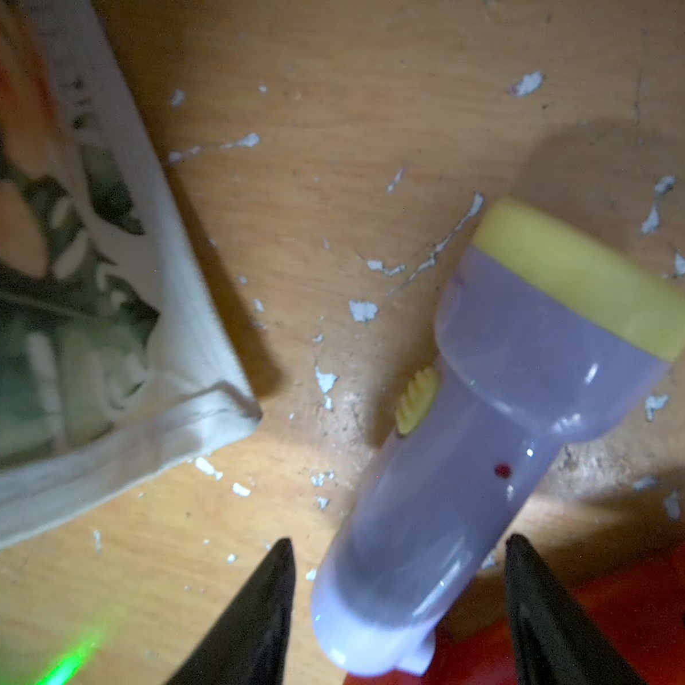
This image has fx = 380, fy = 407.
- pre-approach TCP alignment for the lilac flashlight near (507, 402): 2 centimetres right; 4 centimetres up
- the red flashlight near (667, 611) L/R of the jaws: right
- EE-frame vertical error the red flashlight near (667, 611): 1 centimetre down
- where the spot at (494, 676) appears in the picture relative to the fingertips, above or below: below
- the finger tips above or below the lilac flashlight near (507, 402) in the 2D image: below
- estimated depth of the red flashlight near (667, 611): 9 centimetres
